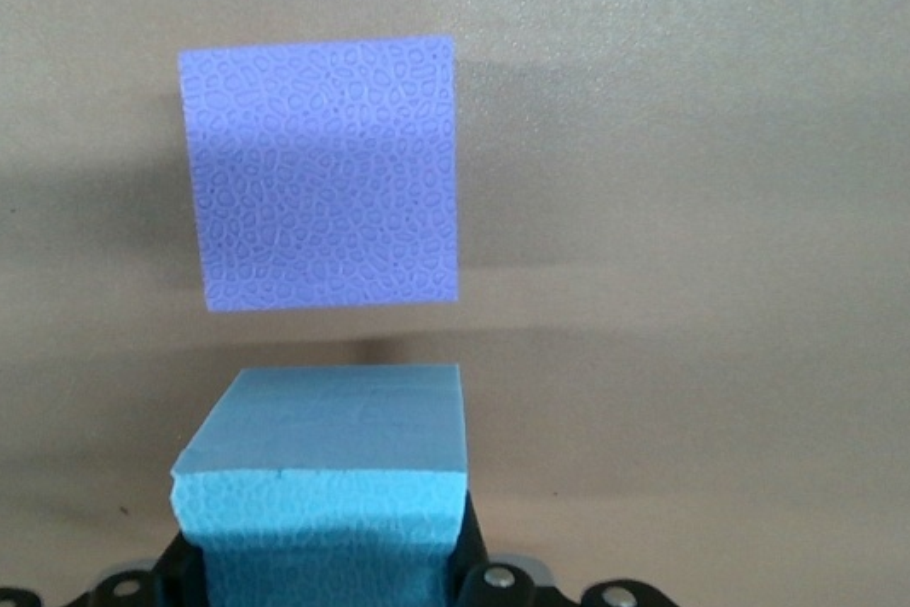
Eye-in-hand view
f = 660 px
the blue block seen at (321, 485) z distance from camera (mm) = 126
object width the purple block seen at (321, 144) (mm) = 59
